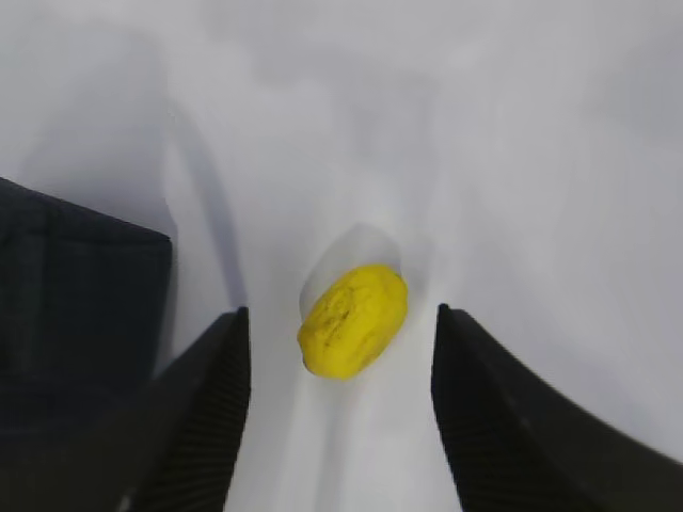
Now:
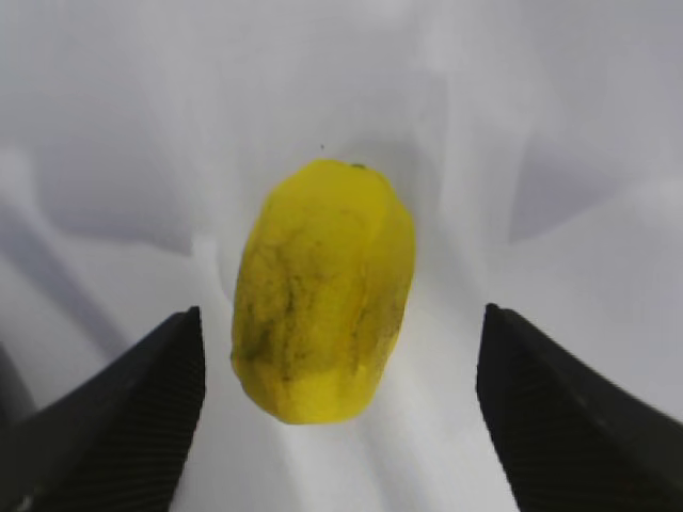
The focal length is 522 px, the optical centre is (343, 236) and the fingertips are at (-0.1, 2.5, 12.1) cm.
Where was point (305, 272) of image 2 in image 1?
[358, 305]
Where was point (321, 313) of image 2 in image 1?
[357, 323]
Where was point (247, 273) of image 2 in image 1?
[332, 294]
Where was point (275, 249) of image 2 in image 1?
[351, 289]
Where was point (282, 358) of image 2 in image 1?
[330, 335]
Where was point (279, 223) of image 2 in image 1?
[357, 281]
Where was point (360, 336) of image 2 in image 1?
[367, 343]
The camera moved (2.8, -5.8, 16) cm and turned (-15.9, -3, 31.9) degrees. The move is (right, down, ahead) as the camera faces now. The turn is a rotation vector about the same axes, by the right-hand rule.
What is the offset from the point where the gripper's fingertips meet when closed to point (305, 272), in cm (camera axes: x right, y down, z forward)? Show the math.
Same point in image 1: (358, 305)
Lens distortion: small
With the camera's turn undone = (358, 305) rotated by (15.9, 3, -31.9) degrees = (379, 140)
Disparity in y = 140 − 272 = -132 px
Pixels from centre = 140 − 236 = -96 px
Depth = (focal length × move down − pixels from centre × move ahead) ÷ disparity = (522 × (-5.8) − (-96) × 16) ÷ (-132) = (-3027.6 − (-1536)) ÷ (-132) = -1491.6 ÷ (-132) = 11.3 cm
Right of the camera = (x − centre x) × depth ÷ focal length = (305 − 343) × 11.3 ÷ 522 = -0.8 cm
Down from the camera = (y − centre y) × depth ÷ focal length = (272 − 236) × 11.3 ÷ 522 = 0.8 cm
Offset = (right, down, depth) − fingertips = (-0.8, 0.8, 11.3) − (-0.1, 2.5, 12.1) = (-0.7, -1.7, -0.8) cm
Between the fingers? no
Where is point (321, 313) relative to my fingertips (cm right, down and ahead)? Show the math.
Same point in image 1: (357, 323)
Lens distortion: small
With the camera's turn undone = (357, 323) rotated by (15.9, 3, -31.9) degrees = (387, 156)
Disparity in y = 156 − 313 = -157 px
Pixels from centre = 156 − 236 = -80 px
Depth = (focal length × move down − pixels from centre × move ahead) ÷ disparity = (522 × (-5.8) − (-80) × 16) ÷ (-157) = (-3027.6 − (-1280)) ÷ (-157) = -1747.6 ÷ (-157) = 11.1 cm
Right of the camera = (x − centre x) × depth ÷ focal length = (321 − 343) × 11.1 ÷ 522 = -0.5 cm
Down from the camera = (y − centre y) × depth ÷ focal length = (313 − 236) × 11.1 ÷ 522 = 1.6 cm
Offset = (right, down, depth) − fingertips = (-0.5, 1.6, 11.1) − (-0.1, 2.5, 12.1) = (-0.4, -0.9, -1.0) cm
Between the fingers? maybe
